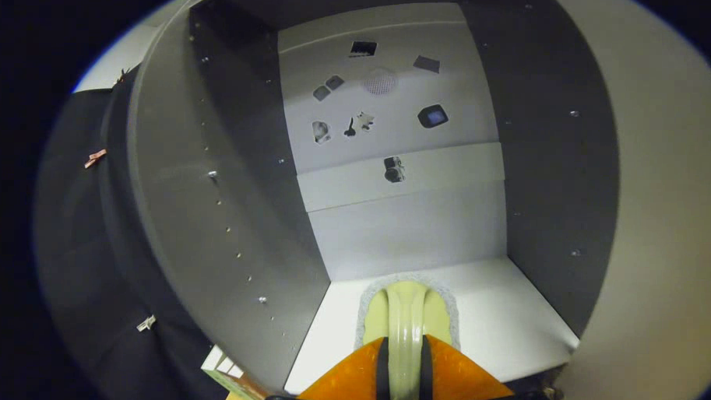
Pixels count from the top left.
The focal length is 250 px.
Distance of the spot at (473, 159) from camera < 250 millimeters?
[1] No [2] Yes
1
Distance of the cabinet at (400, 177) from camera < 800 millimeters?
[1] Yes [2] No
1
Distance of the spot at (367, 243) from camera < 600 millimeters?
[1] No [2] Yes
2
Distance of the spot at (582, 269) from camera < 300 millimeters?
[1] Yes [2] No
1
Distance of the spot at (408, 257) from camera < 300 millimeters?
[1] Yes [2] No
2
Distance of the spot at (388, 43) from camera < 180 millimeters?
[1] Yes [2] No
2
